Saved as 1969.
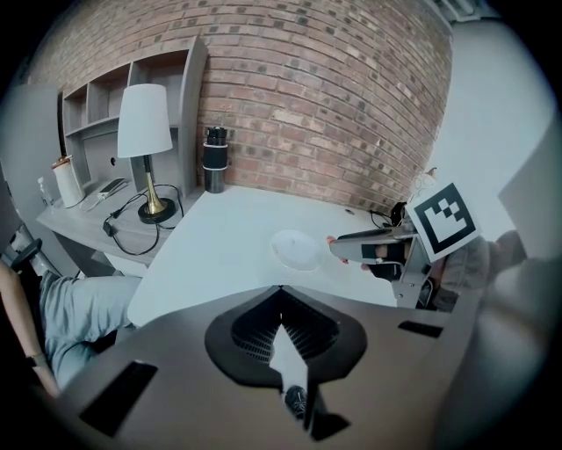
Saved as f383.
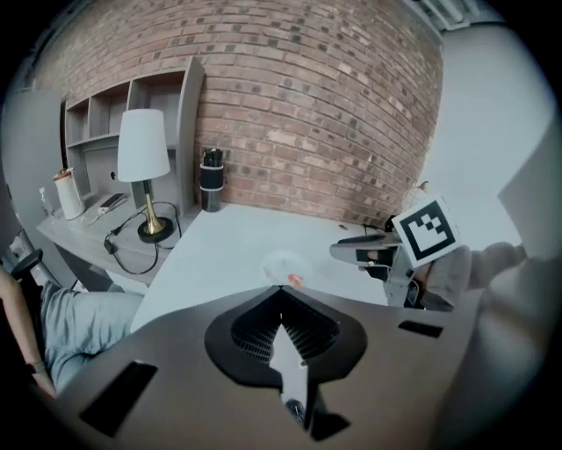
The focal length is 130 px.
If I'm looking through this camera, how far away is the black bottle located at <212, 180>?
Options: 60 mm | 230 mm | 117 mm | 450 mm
450 mm
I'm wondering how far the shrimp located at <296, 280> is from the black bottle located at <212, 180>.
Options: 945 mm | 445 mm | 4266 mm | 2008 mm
445 mm
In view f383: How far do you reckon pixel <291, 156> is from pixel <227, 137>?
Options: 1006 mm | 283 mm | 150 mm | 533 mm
283 mm
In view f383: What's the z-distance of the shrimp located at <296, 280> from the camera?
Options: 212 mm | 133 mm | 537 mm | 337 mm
337 mm
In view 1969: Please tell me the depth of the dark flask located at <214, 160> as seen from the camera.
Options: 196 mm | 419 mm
419 mm
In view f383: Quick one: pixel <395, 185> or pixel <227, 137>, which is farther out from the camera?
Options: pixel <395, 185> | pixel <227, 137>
pixel <395, 185>
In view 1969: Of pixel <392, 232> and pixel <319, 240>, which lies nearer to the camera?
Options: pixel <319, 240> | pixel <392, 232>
pixel <392, 232>
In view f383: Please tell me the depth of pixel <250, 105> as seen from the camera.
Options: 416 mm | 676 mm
416 mm
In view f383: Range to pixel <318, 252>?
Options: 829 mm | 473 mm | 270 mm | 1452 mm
473 mm
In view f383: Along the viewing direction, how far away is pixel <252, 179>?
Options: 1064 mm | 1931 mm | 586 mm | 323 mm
586 mm
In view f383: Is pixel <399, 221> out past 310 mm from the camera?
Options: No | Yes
No
